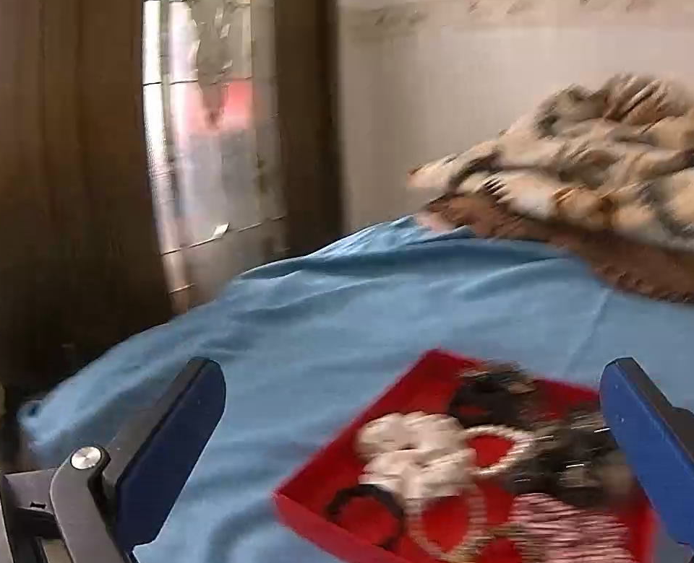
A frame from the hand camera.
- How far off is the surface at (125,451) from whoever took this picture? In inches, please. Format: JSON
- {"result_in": 3.1}
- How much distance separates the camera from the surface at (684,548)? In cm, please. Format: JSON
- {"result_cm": 20.1}
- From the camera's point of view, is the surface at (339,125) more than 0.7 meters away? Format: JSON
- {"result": true}
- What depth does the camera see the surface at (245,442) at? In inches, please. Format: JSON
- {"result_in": 14.2}
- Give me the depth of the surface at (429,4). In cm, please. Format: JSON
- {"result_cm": 101.5}
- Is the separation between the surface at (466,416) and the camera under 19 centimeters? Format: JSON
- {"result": false}
